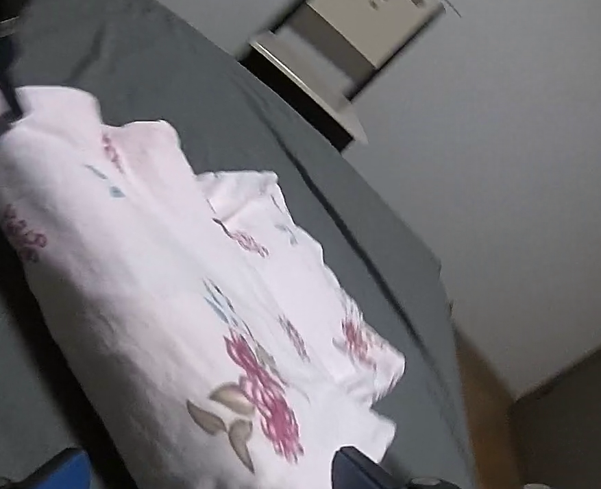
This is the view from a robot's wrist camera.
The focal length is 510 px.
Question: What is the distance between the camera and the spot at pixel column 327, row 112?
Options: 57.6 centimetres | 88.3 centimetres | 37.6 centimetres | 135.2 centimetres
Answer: 135.2 centimetres

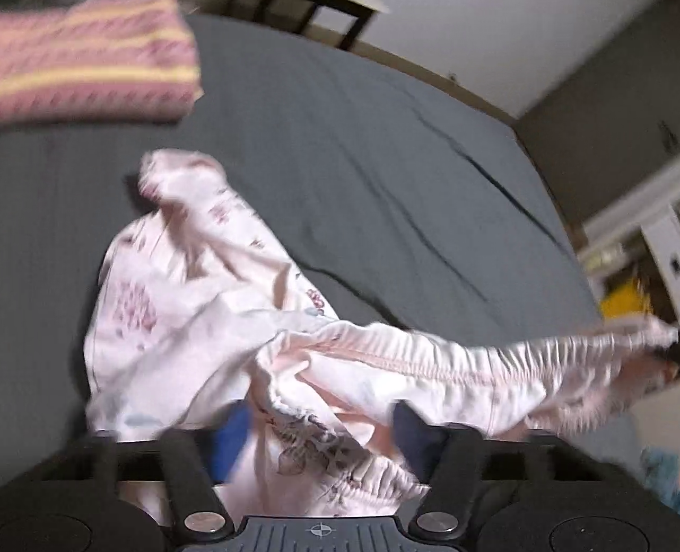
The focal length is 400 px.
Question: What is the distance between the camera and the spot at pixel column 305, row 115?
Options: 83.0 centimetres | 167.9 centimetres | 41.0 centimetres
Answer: 41.0 centimetres

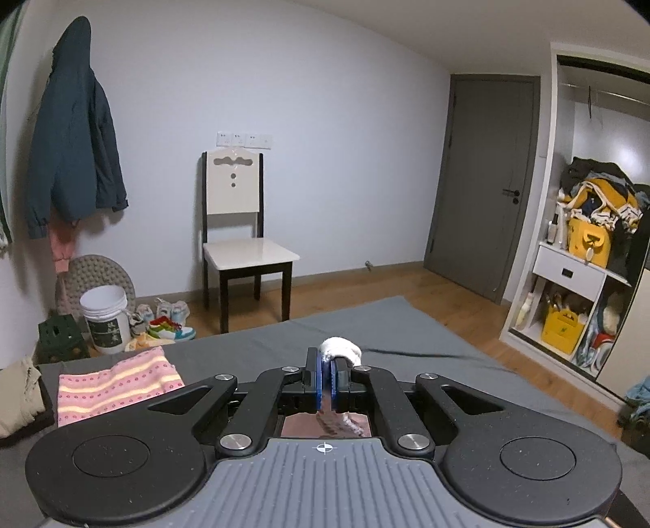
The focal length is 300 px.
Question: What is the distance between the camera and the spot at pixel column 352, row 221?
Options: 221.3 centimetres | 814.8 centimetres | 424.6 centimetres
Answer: 221.3 centimetres

